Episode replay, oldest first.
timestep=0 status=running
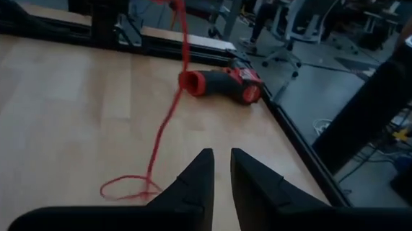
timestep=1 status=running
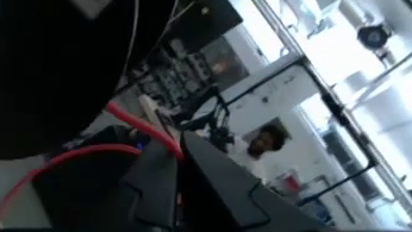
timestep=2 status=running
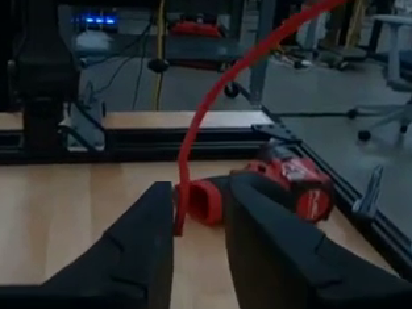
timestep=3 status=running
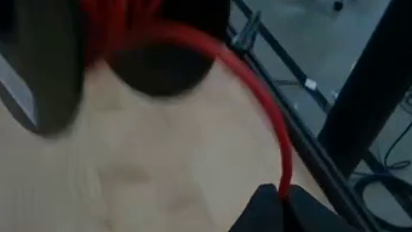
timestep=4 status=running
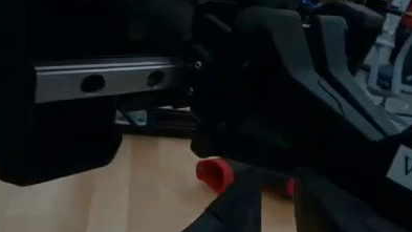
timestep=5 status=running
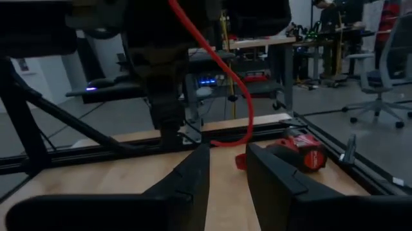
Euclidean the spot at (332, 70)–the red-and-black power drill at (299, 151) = 4.0 m
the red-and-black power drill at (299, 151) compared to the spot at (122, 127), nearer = The red-and-black power drill at (299, 151)
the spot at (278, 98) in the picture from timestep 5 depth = 3.2 m
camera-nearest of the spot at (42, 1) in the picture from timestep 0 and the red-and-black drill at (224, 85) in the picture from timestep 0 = The red-and-black drill at (224, 85) in the picture from timestep 0
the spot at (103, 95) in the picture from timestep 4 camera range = 0.1 m
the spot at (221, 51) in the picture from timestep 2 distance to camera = 3.0 m
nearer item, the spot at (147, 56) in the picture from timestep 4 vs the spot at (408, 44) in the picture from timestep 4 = The spot at (147, 56) in the picture from timestep 4
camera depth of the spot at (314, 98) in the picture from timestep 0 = 2.5 m
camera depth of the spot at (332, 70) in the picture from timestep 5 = 3.7 m
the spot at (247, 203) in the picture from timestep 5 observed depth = 0.4 m
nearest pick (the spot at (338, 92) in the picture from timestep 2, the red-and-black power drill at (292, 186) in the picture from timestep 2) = The red-and-black power drill at (292, 186) in the picture from timestep 2
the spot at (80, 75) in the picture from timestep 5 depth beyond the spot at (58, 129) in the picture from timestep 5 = 2.0 m
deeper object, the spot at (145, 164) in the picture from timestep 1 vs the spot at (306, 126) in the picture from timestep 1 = The spot at (306, 126) in the picture from timestep 1
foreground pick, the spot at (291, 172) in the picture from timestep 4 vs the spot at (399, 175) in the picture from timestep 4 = The spot at (399, 175) in the picture from timestep 4
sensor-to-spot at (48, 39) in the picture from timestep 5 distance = 0.1 m
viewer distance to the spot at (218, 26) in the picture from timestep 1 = 2.5 m
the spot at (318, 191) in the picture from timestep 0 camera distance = 0.4 m
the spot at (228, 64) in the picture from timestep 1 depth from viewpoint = 4.1 m
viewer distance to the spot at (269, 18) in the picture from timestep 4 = 0.1 m
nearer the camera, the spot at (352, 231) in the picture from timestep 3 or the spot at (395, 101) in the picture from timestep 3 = The spot at (352, 231) in the picture from timestep 3
